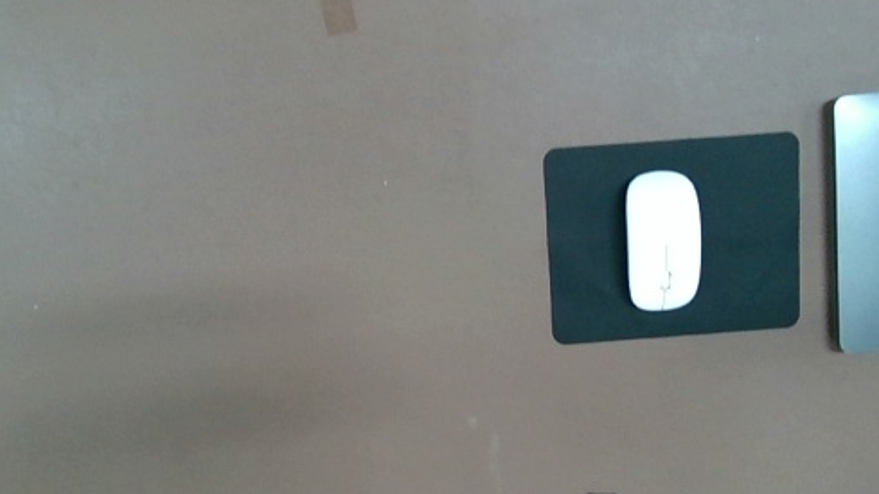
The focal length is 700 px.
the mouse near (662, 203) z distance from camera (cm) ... 56
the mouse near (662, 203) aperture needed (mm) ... 59
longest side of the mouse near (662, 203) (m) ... 0.11
